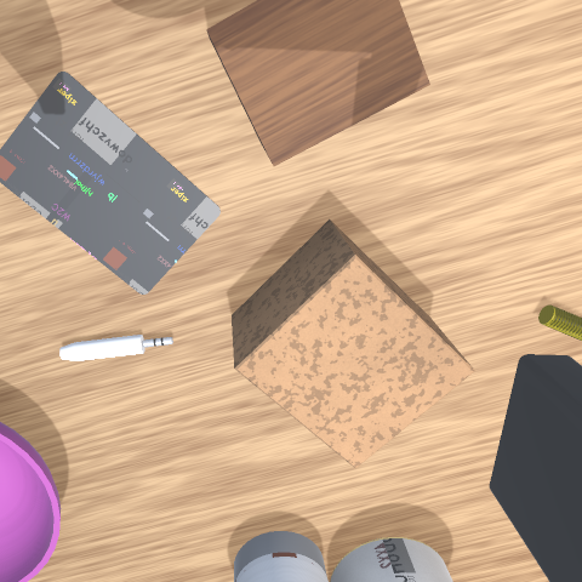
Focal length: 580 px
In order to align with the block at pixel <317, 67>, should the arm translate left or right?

right

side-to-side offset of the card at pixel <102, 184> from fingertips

0.049 m to the left

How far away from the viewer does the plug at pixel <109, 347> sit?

0.267 m

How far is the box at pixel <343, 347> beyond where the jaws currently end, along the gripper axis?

0.117 m

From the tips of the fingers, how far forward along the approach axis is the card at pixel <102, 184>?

0.167 m

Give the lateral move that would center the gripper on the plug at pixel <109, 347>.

0.050 m to the left

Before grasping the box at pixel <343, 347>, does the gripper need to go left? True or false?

false

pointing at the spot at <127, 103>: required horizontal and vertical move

0.036 m to the left, 0.040 m up

